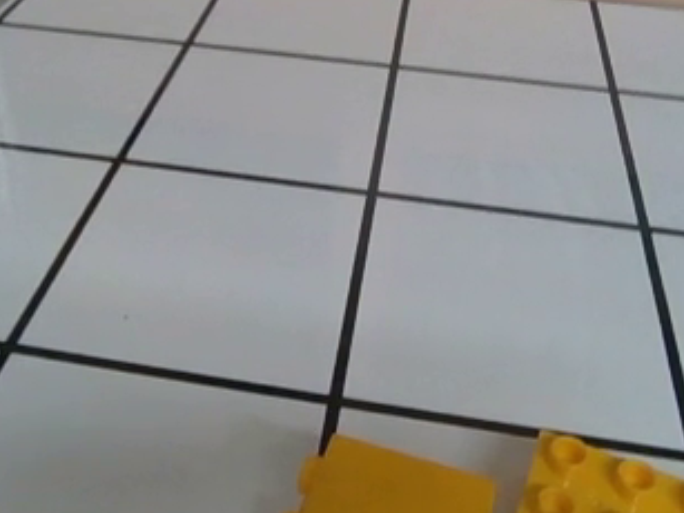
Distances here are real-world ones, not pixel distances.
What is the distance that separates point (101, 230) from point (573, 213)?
17.2cm

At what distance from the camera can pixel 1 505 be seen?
22.4 cm

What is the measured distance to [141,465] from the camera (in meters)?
0.236

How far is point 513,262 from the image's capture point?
30.8 centimetres

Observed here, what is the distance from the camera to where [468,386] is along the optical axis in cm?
26.5

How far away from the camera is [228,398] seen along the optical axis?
256 millimetres

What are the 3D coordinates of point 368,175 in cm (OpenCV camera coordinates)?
(1.0, -3.2, 34.2)

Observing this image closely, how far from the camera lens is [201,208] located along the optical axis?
0.320 metres

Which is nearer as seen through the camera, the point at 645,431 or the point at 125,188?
the point at 645,431

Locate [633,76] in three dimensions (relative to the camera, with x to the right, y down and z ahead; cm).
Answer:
(13.6, -8.4, 41.3)

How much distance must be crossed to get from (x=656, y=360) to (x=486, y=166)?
4.18 inches

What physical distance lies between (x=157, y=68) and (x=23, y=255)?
13.4cm

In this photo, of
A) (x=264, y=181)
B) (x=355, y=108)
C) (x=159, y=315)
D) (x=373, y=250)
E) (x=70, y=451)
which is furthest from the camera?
(x=355, y=108)

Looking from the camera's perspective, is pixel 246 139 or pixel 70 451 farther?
pixel 246 139

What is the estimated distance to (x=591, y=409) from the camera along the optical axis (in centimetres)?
26.1

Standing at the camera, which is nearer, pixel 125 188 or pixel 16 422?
pixel 16 422

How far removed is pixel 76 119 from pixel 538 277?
19.6cm

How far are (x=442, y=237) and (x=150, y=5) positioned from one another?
0.730 feet

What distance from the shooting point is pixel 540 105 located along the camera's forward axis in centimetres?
38.7

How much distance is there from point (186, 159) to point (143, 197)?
0.029 meters

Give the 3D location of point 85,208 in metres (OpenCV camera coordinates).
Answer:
(-0.093, -0.018, 0.316)

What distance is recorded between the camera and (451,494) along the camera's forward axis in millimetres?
200

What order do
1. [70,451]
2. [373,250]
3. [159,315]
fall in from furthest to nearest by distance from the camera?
[373,250] > [159,315] > [70,451]
